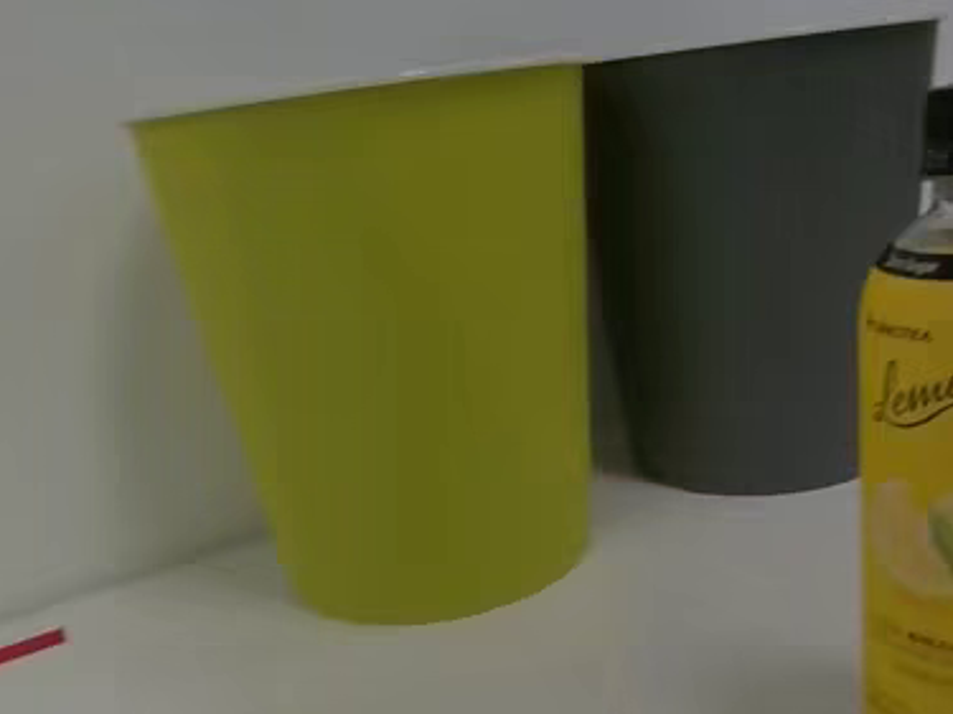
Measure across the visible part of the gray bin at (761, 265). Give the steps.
True size ≈ 22.6 cm
Edges: (761, 41), (761, 494)
Size in the image = 494 - 41 = 453 px
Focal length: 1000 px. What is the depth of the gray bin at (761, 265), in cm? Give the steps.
Depth = focal length × true size / size in the image = 1000 × 22.6 / 453 = 49.9 cm
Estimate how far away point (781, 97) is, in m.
0.45
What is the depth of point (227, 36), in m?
0.50
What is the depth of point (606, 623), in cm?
43.1
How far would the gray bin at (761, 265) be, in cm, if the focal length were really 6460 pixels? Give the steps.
Depth = focal length × true size / size in the image = 6460 × 22.6 / 453 = 322.3 cm
